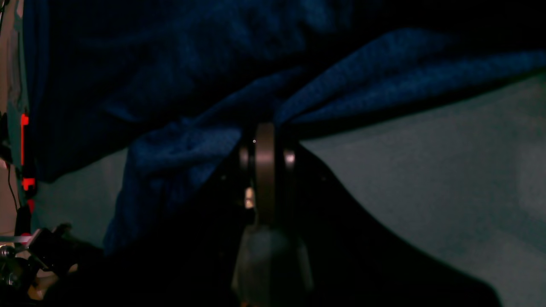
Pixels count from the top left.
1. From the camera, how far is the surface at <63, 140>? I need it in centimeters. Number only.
26.3
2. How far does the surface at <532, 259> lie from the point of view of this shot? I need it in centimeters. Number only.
7.7
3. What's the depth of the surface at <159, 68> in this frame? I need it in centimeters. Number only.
14.6
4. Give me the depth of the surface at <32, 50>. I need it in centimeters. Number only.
29.9
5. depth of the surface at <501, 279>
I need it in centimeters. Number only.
8.2
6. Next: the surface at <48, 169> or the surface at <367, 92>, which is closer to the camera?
surface at <367, 92>
